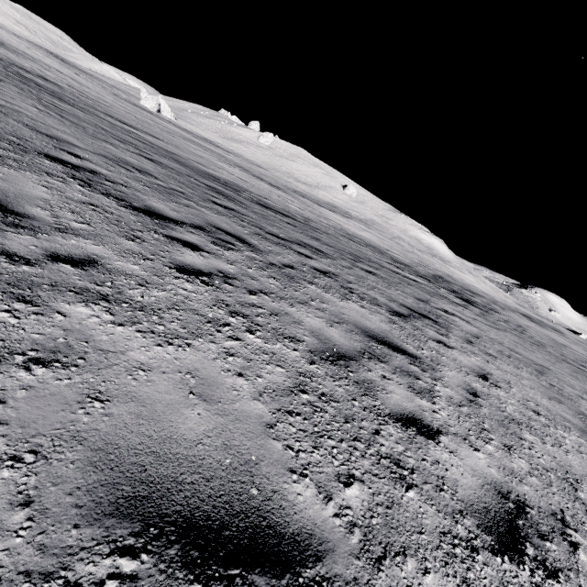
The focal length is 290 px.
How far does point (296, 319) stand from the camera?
13.6ft

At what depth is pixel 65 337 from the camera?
2.04 metres

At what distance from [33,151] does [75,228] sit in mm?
3307

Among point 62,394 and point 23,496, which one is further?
point 62,394

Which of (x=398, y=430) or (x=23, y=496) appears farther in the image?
(x=398, y=430)

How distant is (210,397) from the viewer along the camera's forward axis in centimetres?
217

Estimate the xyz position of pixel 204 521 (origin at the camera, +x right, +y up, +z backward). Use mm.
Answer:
(-443, -1130, -1455)

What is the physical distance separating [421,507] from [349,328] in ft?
9.21

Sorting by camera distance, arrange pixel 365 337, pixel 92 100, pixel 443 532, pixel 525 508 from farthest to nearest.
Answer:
pixel 92 100 > pixel 365 337 > pixel 525 508 > pixel 443 532

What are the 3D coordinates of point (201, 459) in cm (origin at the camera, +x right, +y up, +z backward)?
(-54, -97, -173)

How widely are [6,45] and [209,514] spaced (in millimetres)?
43782

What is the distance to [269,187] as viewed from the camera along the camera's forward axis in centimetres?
2712

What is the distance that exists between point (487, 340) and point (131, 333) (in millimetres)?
10799

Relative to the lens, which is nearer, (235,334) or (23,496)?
(23,496)

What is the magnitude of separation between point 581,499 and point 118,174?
9.48 meters

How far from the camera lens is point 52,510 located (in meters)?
1.23

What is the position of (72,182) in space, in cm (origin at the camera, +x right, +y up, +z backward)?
(-364, 182, -484)

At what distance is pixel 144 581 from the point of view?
1.18 meters

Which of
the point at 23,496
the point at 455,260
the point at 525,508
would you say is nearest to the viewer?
the point at 23,496

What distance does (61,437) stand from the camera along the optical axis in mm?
1491

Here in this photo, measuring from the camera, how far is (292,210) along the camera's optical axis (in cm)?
1894

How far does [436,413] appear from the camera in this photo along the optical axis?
3.60 metres

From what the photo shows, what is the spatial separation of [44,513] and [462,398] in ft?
15.9
